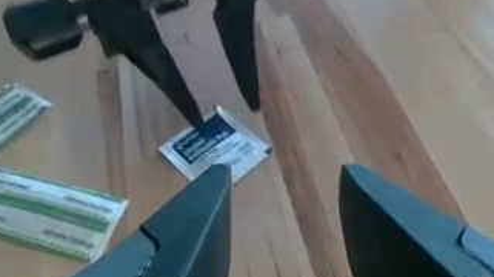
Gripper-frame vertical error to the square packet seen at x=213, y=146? It's 7.7 cm down in the gripper's frame.
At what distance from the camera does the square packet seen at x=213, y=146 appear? Close to 30.0 cm.
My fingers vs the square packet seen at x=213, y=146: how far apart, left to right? About 3.0 cm left.
